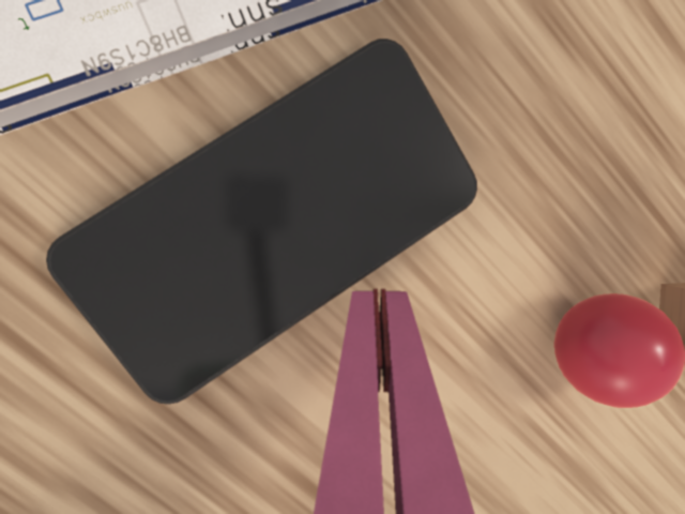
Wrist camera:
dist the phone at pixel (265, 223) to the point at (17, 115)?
0.084 m
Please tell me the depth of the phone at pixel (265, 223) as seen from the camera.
0.162 m
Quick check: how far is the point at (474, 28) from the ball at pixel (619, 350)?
0.128 m
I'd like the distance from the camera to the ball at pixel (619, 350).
0.159 m
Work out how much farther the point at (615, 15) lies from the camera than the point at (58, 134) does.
0.030 m
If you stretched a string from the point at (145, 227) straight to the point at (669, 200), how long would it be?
0.212 m
